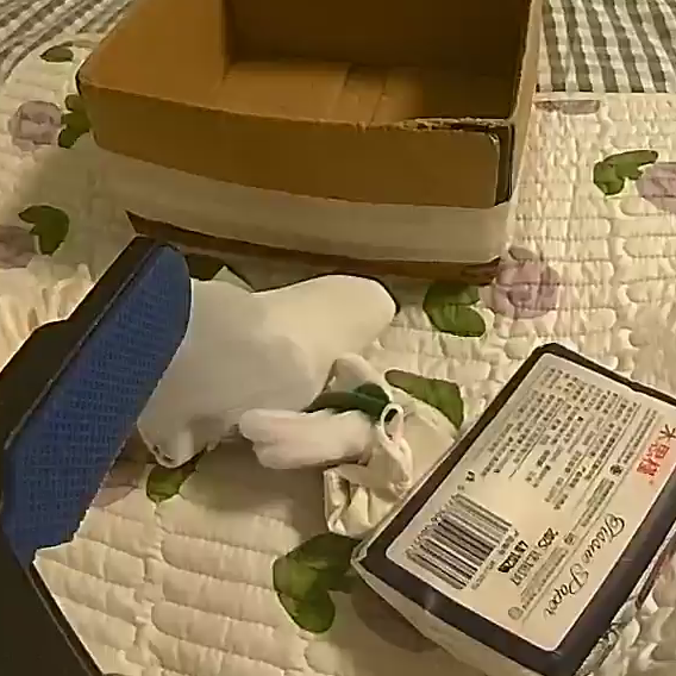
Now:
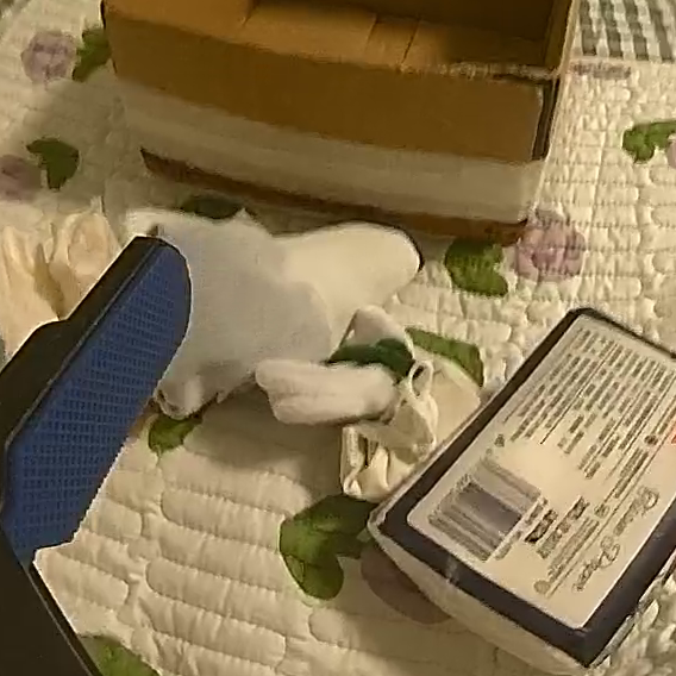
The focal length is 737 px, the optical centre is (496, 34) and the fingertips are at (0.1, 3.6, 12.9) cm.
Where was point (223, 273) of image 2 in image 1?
[207, 330]
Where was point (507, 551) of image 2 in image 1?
[482, 581]
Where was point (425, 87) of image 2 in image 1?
[388, 140]
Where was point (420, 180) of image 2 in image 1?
[392, 230]
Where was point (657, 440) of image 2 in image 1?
[622, 470]
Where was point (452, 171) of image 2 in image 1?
[422, 220]
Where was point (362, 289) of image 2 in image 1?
[340, 338]
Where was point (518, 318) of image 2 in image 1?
[497, 355]
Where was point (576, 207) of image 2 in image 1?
[549, 244]
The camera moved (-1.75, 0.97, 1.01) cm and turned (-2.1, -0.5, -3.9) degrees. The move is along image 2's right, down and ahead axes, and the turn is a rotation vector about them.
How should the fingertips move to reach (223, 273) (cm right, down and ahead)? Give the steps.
Match in image 1: (207, 330)
Lens distortion: too large to triangulate
Depth by eye: about 24.4 cm
Right of the camera: about -9.9 cm
Down from the camera: about 8.7 cm
From the fingertips = (right, down, depth) - fingertips = (-9.9, 8.7, 24.4) - (0.1, 3.6, 12.9) = (-10.0, 5.1, 11.5) cm
Between the fingers? no
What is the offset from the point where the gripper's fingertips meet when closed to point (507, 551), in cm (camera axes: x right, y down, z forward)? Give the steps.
Match in image 1: (482, 581)
Lens distortion: too large to triangulate
Depth by eye: about 18.0 cm
Right of the camera: about 0.3 cm
Down from the camera: about 15.4 cm
From the fingertips = (right, down, depth) - fingertips = (0.3, 15.4, 18.0) - (0.1, 3.6, 12.9) = (0.2, 11.8, 5.1) cm
Between the fingers? no
